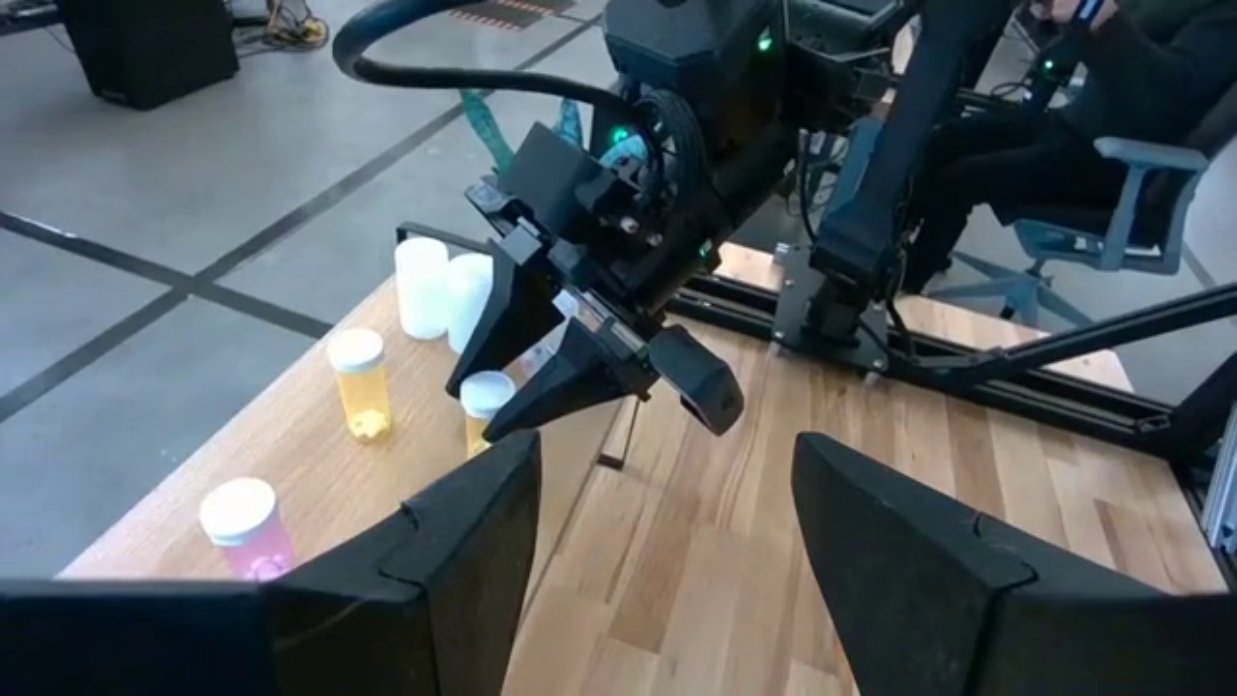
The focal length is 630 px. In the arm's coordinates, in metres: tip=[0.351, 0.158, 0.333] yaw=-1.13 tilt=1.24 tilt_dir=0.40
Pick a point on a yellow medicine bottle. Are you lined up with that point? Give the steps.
Yellow medicine bottle: pixel (354, 348)
Going straight down, the gripper lands: below the picture
Error right in the picture ≈ -0.132 m
Error up in the picture ≈ 0.176 m
Picture right, in the arm's axes = (cos(yaw), sin(yaw)) = (cos(-1.13), sin(-1.13)) = (0.427, -0.904)
Picture up, in the arm's axes = (-sin(yaw), cos(yaw)) = (0.904, 0.427)
Move = error right · picture right + error up · picture up = -0.132 · (0.427, -0.904) + 0.176 · (0.904, 0.427) = (0.103, 0.194) m
New position = tip + move = (0.351, 0.158) + (0.103, 0.194) = (0.454, 0.352) m
Length of the move = √(0.103² + 0.194²) = 0.220 m
Lined up (within 0.02 m)? 0.220 ≥ 0.02, so no
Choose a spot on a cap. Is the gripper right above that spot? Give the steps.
Cap: pixel (488, 389)
Going straight down, the gripper lands: below the picture
Error right in the picture ≈ -0.060 m
Error up in the picture ≈ 0.151 m
Picture right, in the arm's axes = (cos(yaw), sin(yaw)) = (cos(-1.13), sin(-1.13)) = (0.427, -0.904)
Picture up, in the arm's axes = (-sin(yaw), cos(yaw)) = (0.904, 0.427)
Move = error right · picture right + error up · picture up = -0.060 · (0.427, -0.904) + 0.151 · (0.904, 0.427) = (0.111, 0.119) m
New position = tip + move = (0.351, 0.158) + (0.111, 0.119) = (0.462, 0.277) m
Length of the move = √(0.111² + 0.119²) = 0.163 m
Lined up (within 0.02 m)? 0.163 ≥ 0.02, so no
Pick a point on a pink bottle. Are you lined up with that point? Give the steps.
Pink bottle: pixel (238, 513)
Going straight down, the gripper lands: below the picture
Error right in the picture ≈ -0.145 m
Error up in the picture ≈ 0.075 m
Picture right, in the arm's axes = (cos(yaw), sin(yaw)) = (cos(-1.13), sin(-1.13)) = (0.427, -0.904)
Picture up, in the arm's axes = (-sin(yaw), cos(yaw)) = (0.904, 0.427)
Move = error right · picture right + error up · picture up = -0.145 · (0.427, -0.904) + 0.075 · (0.904, 0.427) = (0.006, 0.163) m
New position = tip + move = (0.351, 0.158) + (0.006, 0.163) = (0.357, 0.321) m
Length of the move = √(0.006² + 0.163²) = 0.163 m
Lined up (within 0.02 m)? 0.163 ≥ 0.02, so no
